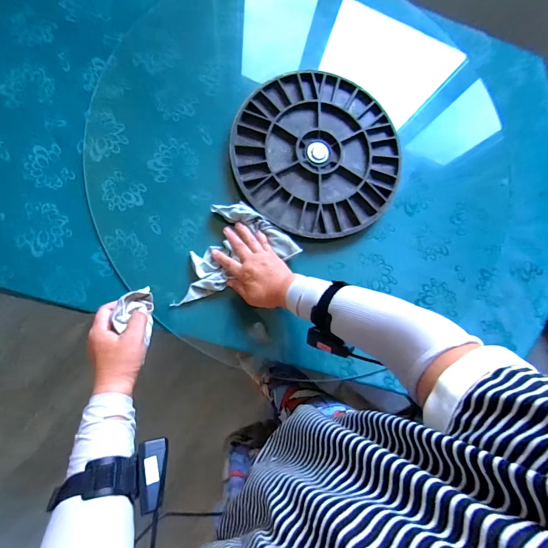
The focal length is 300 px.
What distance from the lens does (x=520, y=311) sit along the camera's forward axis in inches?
25.31

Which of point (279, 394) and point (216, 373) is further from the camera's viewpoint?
point (216, 373)

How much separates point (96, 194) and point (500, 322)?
850mm

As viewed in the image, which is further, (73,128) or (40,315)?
(40,315)

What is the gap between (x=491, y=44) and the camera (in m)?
0.697

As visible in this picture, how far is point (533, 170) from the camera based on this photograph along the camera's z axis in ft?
2.232

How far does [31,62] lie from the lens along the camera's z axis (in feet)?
1.828

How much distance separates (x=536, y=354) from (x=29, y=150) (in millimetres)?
2272

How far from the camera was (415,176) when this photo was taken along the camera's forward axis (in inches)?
24.78

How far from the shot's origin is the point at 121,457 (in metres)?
0.334

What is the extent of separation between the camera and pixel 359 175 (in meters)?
0.597

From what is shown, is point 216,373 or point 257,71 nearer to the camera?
point 257,71

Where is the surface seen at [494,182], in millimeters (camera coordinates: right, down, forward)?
(492, -204, 666)

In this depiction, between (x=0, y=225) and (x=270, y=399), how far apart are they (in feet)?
2.271

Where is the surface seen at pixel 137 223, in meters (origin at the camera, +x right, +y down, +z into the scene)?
(-0.253, -0.093, 0.552)

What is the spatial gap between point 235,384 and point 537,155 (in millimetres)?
1281

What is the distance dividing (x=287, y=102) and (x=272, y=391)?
27.13 inches

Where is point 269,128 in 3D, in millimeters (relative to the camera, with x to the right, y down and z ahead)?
(-8, -281, 578)

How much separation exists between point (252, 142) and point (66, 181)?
1.145ft

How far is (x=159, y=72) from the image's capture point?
0.590m

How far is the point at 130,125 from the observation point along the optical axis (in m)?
0.569

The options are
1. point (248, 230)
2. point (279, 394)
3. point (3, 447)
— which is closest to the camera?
point (248, 230)

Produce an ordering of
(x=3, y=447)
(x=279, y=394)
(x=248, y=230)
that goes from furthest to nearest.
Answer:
(x=3, y=447) → (x=279, y=394) → (x=248, y=230)
